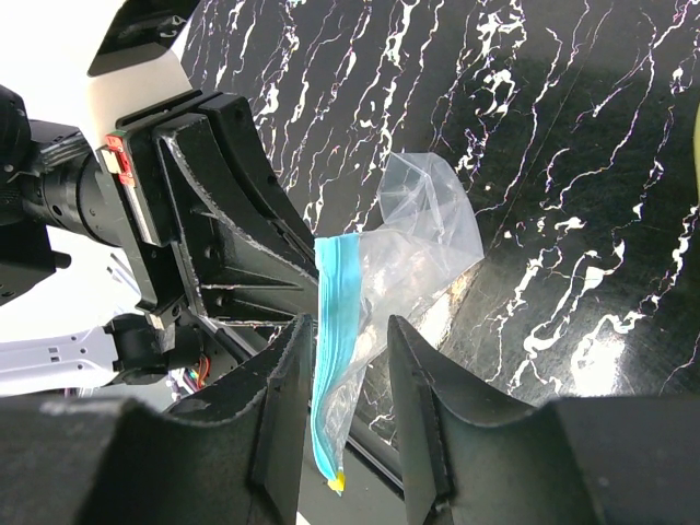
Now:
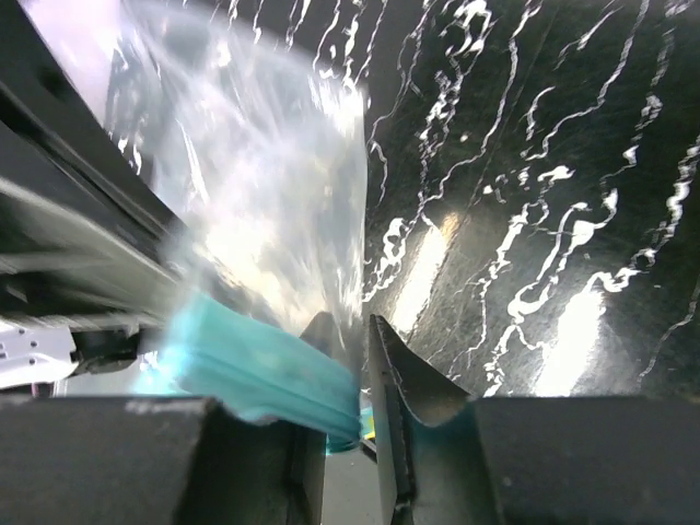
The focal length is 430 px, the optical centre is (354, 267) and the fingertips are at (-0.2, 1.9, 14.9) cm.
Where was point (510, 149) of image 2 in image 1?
[529, 199]
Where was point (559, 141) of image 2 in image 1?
[573, 195]
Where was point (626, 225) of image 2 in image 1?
[633, 273]
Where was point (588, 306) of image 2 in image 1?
[598, 346]
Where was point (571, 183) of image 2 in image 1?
[583, 232]
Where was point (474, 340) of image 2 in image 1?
[490, 373]
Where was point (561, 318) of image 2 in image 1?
[573, 356]
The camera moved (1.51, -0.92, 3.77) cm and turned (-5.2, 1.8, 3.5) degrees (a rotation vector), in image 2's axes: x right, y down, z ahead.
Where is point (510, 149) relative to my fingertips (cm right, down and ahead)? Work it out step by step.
Match in image 1: (529, 199)
Lens distortion: small
Corrected for the turn = (529, 199) rotated by (5.2, -1.8, -3.5) degrees = (511, 149)
Shift in x = 511 - 510 = 1 px, too small to triangulate
Estimated depth ~ 34.4 cm
Right of the camera = (x - centre x) * depth / focal length = (510 - 354) * 34.4 / 430 = 12.5 cm
Down from the camera = (y - centre y) * depth / focal length = (149 - 267) * 34.4 / 430 = -9.4 cm
Offset = (right, down, depth) - fingertips = (12.5, -9.4, 34.4) - (-0.2, 1.9, 14.9) = (12.7, -11.3, 19.5) cm
If I closed now, would that point be between the fingertips? no
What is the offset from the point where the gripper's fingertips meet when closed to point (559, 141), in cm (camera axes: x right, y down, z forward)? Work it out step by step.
Match in image 1: (573, 195)
Lens distortion: small
Corrected for the turn = (573, 195) rotated by (5.2, -1.8, -3.5) degrees = (555, 143)
Shift in x = 555 - 559 = -4 px, too small to triangulate
Estimated depth ~ 32.5 cm
Right of the camera ~ 15.7 cm
Down from the camera ~ -9.6 cm
Offset = (right, down, depth) - fingertips = (15.7, -9.6, 32.5) - (-0.2, 1.9, 14.9) = (15.9, -11.5, 17.6) cm
If I closed now, would that point be between the fingertips? no
